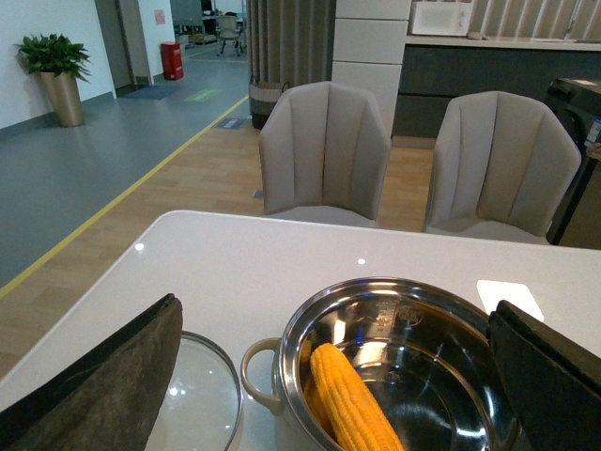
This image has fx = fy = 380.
Q1. How far is point (269,200) located from point (594,316), in meters? Tell me briefly.
A1. About 1.07m.

Q2. From the camera, how far is point (269,200), in meters? Tell me briefly.
A2. That's 1.46m.

Q3. Which of point (594,316) and point (296,95) is the camera farther from? Tell me briefly.
A3. point (296,95)

